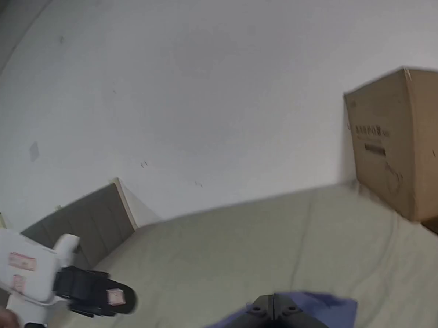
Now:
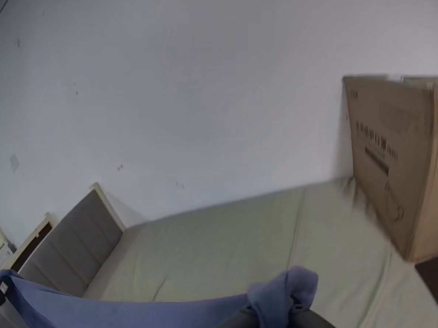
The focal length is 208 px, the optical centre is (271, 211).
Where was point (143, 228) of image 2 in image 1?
[156, 226]
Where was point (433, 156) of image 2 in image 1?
[413, 116]
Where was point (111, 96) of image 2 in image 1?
[149, 97]
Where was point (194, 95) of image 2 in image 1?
[224, 103]
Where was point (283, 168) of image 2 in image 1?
[295, 170]
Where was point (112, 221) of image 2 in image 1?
[126, 217]
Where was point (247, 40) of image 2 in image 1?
[269, 63]
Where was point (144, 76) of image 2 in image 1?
[182, 84]
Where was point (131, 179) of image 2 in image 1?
[154, 175]
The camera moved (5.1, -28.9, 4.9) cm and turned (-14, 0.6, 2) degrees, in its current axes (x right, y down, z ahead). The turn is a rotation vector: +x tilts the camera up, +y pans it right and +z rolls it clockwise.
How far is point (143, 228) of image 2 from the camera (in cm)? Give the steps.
Same point in image 1: (156, 226)
Lens distortion: too large to triangulate
Depth ≈ 122.4 cm
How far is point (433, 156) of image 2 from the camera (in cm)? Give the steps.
Same point in image 1: (413, 116)
Lens distortion: too large to triangulate
Depth ≈ 36.2 cm
